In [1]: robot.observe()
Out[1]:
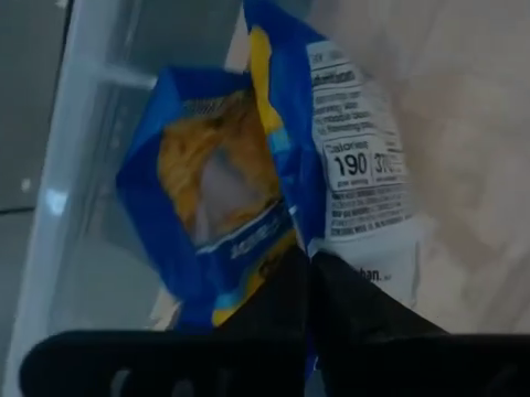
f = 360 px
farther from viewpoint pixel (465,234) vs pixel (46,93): pixel (46,93)
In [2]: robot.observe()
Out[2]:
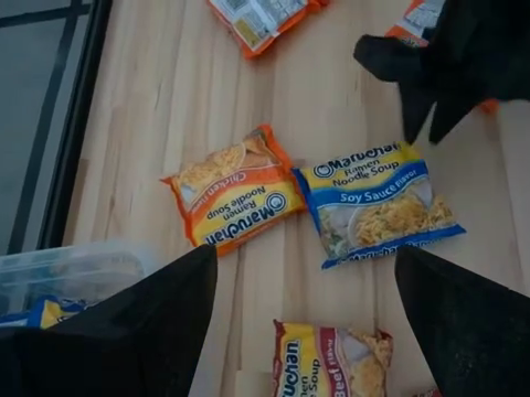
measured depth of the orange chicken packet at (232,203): 385 mm
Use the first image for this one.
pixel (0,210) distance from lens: 1568 mm
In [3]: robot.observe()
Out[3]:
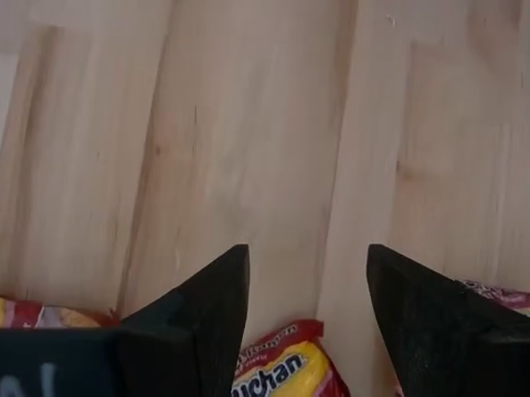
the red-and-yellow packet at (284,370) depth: 220 mm
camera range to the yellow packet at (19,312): 215 mm
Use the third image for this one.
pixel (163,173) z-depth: 253 mm
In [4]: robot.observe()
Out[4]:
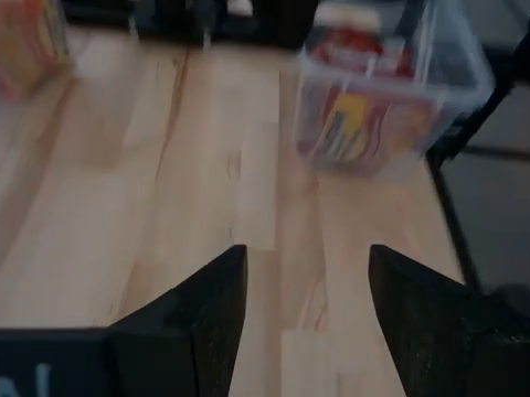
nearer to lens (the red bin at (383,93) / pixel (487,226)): the red bin at (383,93)
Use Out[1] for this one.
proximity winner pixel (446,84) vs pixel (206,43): pixel (446,84)
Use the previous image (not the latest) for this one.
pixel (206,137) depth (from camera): 258 mm
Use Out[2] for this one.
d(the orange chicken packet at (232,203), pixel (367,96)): 204 mm
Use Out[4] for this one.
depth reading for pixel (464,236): 415 mm
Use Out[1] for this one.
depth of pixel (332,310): 75 mm
